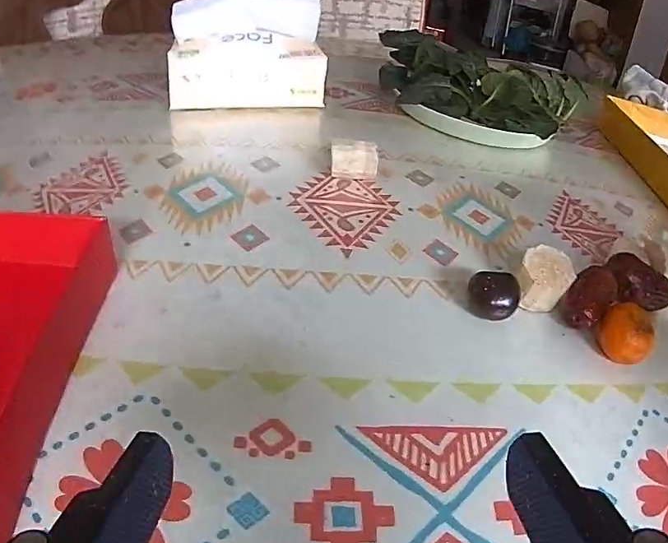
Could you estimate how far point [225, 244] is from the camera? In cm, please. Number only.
28.8

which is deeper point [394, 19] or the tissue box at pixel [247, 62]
point [394, 19]

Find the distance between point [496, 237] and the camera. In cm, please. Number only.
32.4

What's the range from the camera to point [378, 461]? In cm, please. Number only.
19.3

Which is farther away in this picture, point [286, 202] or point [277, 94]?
point [277, 94]

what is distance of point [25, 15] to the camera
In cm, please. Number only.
74.7

